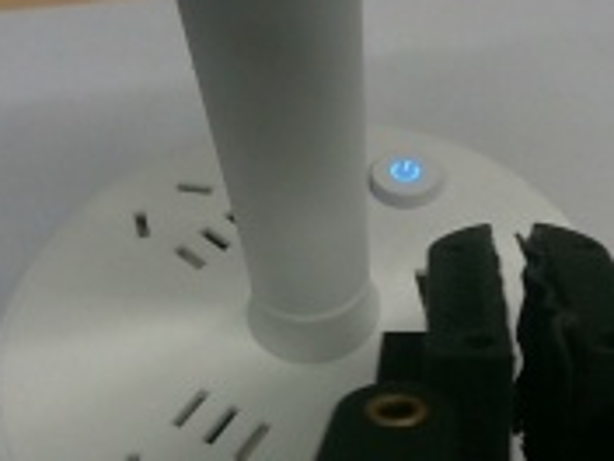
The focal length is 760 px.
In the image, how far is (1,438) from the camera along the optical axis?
13.3 centimetres

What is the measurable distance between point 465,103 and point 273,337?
0.405ft

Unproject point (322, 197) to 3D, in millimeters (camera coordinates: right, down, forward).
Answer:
(3, -5, 113)

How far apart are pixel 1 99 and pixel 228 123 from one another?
0.524 ft

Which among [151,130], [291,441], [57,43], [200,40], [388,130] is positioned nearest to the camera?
[200,40]

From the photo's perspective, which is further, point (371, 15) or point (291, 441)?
point (371, 15)

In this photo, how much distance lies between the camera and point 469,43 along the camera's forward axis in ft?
0.819

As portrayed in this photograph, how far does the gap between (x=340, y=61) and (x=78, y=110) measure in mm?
156

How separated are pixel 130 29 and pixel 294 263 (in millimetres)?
166

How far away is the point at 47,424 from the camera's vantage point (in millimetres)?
133

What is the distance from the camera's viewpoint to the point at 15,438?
132 mm

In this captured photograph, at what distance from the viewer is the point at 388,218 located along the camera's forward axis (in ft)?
0.516

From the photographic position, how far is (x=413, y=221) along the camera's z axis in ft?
0.512

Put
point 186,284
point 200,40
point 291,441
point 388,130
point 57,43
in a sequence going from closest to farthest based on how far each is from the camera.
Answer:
point 200,40
point 291,441
point 186,284
point 388,130
point 57,43

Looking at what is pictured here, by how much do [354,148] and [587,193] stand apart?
0.114m

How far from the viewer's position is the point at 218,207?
0.162 meters

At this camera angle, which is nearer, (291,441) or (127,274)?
(291,441)

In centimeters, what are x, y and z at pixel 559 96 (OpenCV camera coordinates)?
(7.9, -4.2, 22.8)

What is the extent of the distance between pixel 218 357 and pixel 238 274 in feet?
0.063

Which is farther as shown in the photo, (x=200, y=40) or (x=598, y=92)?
(x=598, y=92)

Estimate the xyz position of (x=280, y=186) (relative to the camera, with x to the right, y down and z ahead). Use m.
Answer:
(-0.003, -0.006, 0.110)

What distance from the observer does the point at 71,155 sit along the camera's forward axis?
223 mm

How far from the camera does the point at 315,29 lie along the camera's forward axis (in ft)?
0.303
